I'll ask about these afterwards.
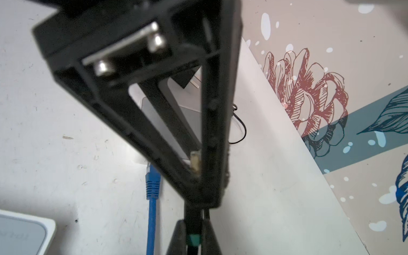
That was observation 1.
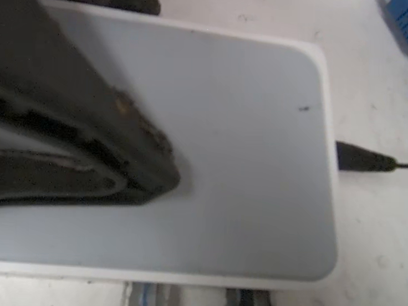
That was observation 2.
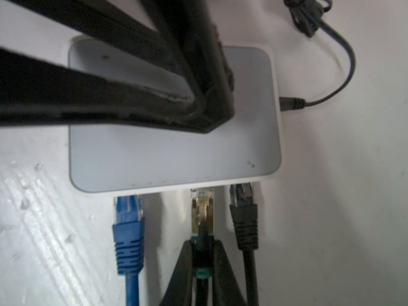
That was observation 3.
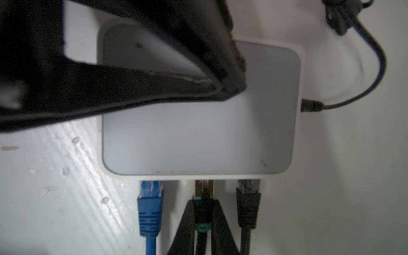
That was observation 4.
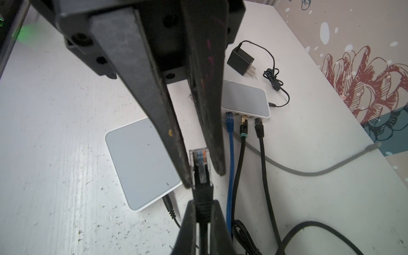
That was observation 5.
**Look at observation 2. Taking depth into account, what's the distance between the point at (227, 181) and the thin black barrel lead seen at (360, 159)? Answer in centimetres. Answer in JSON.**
{"estimate_cm": 5.7}

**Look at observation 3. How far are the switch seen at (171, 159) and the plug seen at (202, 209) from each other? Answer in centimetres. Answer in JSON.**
{"estimate_cm": 3.0}

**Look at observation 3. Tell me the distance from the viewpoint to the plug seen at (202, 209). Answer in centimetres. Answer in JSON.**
{"estimate_cm": 8.9}

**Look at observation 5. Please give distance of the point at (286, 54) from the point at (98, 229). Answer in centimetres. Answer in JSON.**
{"estimate_cm": 55.4}

